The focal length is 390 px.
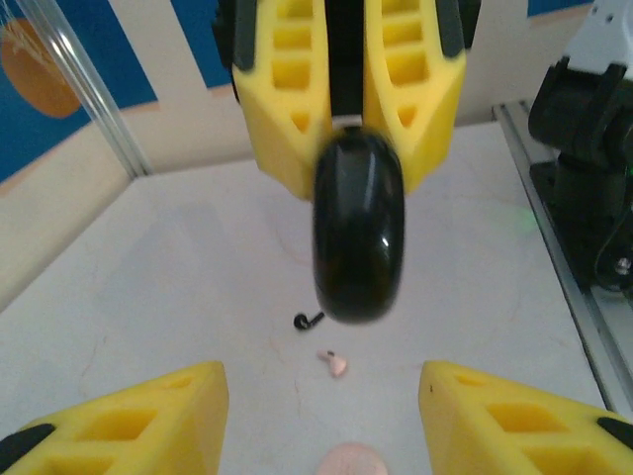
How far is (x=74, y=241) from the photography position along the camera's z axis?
659mm

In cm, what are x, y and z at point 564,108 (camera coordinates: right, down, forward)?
(20.6, -10.7, 32.1)

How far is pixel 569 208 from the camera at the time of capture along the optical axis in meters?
0.379

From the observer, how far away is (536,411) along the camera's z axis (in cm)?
6.7

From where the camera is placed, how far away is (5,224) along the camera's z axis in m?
0.596

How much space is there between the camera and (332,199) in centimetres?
8.3

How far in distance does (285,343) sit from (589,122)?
320mm

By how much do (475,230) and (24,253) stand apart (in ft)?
2.200

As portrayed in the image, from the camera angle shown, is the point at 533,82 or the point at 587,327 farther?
the point at 533,82

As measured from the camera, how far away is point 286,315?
402 millimetres

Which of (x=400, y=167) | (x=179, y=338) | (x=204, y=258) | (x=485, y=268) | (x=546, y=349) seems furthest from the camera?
(x=204, y=258)

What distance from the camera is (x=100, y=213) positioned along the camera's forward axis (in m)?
0.761

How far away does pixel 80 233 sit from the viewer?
2.347ft

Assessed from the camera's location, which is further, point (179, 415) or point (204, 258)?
point (204, 258)

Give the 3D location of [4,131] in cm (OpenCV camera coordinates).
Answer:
(-49.6, -16.7, 61.0)

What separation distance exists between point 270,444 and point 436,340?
0.160m

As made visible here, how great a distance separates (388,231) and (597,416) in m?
0.047

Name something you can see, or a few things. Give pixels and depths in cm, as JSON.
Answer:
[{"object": "black case", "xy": [358, 228], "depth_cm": 8.1}]
